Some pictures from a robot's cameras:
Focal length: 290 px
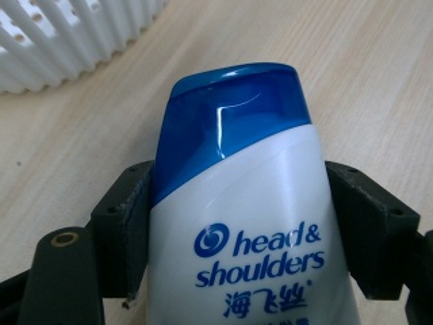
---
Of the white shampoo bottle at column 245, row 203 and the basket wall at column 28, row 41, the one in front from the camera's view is the white shampoo bottle.
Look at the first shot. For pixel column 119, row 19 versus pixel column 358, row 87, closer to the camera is pixel column 119, row 19.
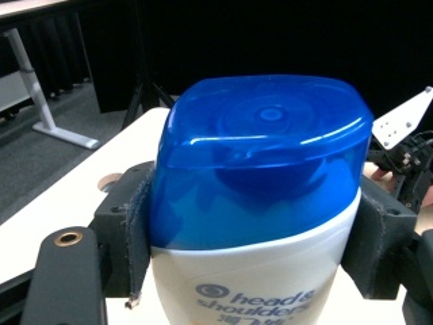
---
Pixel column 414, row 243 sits 7 cm from the camera.
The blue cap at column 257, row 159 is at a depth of 6 cm.
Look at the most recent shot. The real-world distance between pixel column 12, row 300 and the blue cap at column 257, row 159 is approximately 6 cm.
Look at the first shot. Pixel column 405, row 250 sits 7 cm from the camera.
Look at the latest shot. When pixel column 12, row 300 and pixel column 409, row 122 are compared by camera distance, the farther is pixel column 409, row 122.
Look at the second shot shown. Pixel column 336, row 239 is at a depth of 7 cm.
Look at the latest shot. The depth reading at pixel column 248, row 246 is 7 cm.
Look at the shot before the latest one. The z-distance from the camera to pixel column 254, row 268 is 6 cm.
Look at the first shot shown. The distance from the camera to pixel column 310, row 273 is 6 cm.
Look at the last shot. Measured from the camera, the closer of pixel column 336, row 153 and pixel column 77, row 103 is pixel column 336, row 153.
